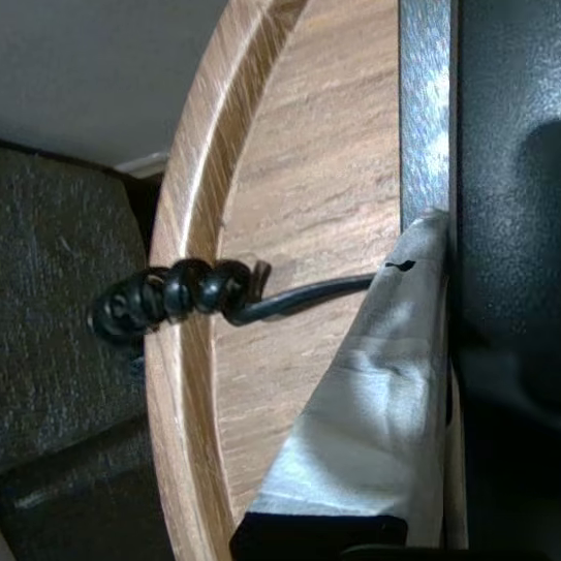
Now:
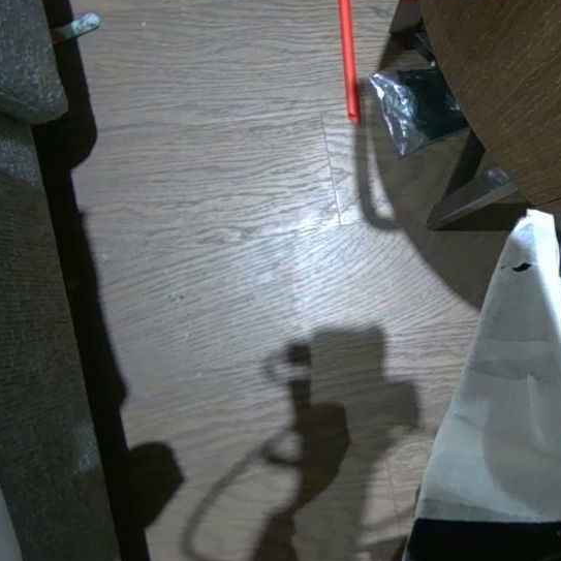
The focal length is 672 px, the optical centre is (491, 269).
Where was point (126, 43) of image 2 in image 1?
hidden
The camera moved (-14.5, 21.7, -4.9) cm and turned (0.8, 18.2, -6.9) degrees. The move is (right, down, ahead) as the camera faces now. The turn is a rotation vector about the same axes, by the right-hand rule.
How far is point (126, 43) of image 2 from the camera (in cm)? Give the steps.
Same point in image 1: hidden, so can't triangulate
Estimated depth ≈ 73.9 cm
